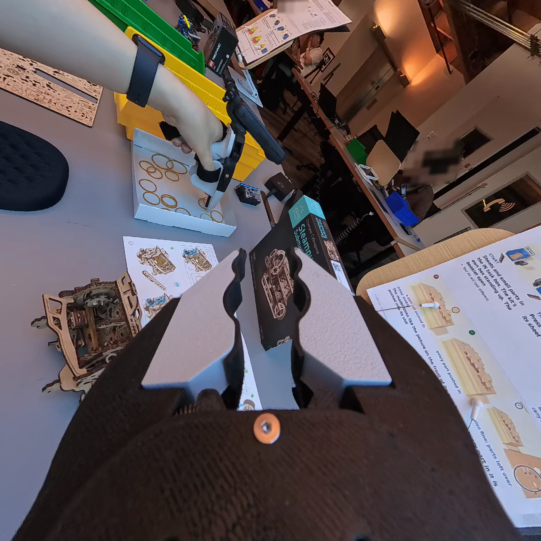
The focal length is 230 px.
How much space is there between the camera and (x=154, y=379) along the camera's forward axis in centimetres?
6.4

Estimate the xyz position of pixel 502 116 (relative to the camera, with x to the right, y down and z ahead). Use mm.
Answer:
(3502, -2323, 3430)

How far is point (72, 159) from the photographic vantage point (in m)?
0.332

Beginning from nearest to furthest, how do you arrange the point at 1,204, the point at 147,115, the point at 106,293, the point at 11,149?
the point at 106,293
the point at 1,204
the point at 11,149
the point at 147,115

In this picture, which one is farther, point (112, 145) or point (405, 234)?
point (405, 234)

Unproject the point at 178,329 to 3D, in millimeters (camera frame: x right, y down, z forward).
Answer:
(-32, 21, 80)

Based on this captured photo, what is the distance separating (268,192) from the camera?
2.086 ft

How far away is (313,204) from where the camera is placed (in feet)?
1.195

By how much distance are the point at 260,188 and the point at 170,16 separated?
0.957 metres

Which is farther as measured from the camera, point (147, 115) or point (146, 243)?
point (147, 115)

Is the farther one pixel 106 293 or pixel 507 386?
pixel 507 386

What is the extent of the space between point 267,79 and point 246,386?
4.559 m

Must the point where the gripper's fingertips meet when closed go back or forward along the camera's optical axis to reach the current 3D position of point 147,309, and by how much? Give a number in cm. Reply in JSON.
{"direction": "forward", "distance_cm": 13.2}

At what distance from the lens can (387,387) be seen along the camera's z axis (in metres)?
0.062

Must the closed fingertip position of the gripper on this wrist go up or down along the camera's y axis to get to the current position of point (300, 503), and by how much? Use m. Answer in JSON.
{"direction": "down", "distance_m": 0.054}

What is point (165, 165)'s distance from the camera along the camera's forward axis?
448 mm

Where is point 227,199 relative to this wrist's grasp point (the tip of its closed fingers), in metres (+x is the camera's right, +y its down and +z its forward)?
(-0.088, -0.135, 0.321)

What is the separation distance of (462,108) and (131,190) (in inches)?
219.14

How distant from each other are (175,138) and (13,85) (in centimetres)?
24.0

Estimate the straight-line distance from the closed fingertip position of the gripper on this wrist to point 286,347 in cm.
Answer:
29.5

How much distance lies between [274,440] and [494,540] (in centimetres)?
4.0

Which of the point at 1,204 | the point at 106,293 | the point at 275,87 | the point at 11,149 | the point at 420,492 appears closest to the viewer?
the point at 420,492

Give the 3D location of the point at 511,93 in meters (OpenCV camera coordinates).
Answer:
(3.594, -2.633, 3.380)

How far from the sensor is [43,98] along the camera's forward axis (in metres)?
0.353

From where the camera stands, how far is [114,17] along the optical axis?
17.83 inches

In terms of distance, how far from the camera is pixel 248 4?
12.918ft

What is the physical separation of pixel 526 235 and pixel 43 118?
2.322 ft
